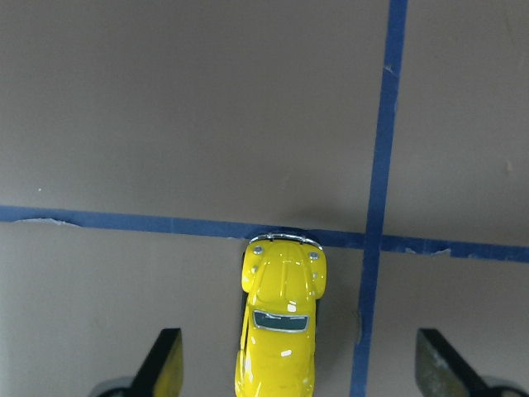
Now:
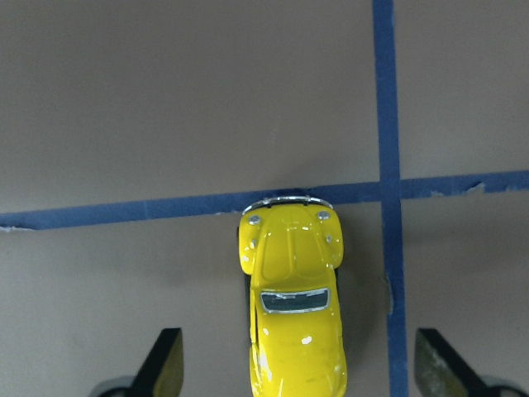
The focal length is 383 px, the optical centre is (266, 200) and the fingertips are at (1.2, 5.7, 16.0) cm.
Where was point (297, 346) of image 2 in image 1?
[276, 358]
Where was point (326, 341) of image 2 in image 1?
[300, 357]
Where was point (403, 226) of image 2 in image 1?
[379, 272]
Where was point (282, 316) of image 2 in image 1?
[267, 332]
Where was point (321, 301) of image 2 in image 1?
[301, 325]
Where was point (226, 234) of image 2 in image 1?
[233, 256]
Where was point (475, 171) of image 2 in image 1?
[445, 238]
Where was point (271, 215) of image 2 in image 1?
[272, 248]
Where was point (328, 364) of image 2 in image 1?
[298, 376]
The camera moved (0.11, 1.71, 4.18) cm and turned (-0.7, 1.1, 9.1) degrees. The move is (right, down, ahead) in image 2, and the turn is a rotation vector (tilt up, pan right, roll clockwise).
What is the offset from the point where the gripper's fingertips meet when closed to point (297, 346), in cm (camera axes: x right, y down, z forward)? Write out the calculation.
Match in image 1: (276, 358)
Lens distortion: small
Without the rotation = (276, 358) rotated by (0.7, -1.1, -9.1) degrees = (293, 349)
Disparity in x = 293 - 297 = -4 px, too small to triangulate
Estimated depth ≈ 16.2 cm
Right of the camera = (x - centre x) * depth / focal length = (297 - 266) * 16.2 / 383 = 1.3 cm
Down from the camera = (y - centre y) * depth / focal length = (346 - 200) * 16.2 / 383 = 6.2 cm
From the fingertips = (right, down, depth) - fingertips = (1.3, 6.2, 16.2) - (1.2, 5.7, 16.0) = (0.1, 0.5, 0.2) cm
Between the fingers? yes
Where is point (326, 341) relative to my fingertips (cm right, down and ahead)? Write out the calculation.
Match in image 1: (300, 357)
Lens distortion: small, but the point shifts too little to triangulate reliably
Estimated depth ≈ 16.3 cm
Right of the camera = (x - centre x) * depth / focal length = (326 - 266) * 16.3 / 383 = 2.6 cm
Down from the camera = (y - centre y) * depth / focal length = (341 - 200) * 16.3 / 383 = 6.0 cm
From the fingertips = (right, down, depth) - fingertips = (2.6, 6.0, 16.3) - (1.2, 5.7, 16.0) = (1.4, 0.3, 0.3) cm
Between the fingers? yes
